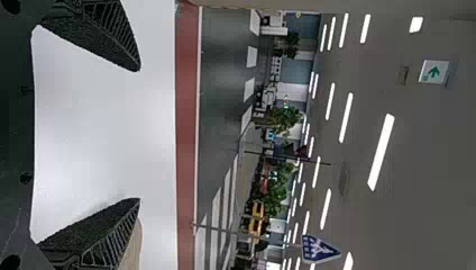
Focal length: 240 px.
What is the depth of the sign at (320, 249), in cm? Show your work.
Physical size ≈ 46.8 cm
Edges: (302, 249), (338, 249)
Size in pixels = 338 − 302 = 36 px
Distance = focal length × physical size / size in pixels = 240 × 46.8 / 36 = 312.0 cm
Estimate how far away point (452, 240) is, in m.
2.159
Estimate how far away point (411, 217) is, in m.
2.822
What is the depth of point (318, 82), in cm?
1174.9
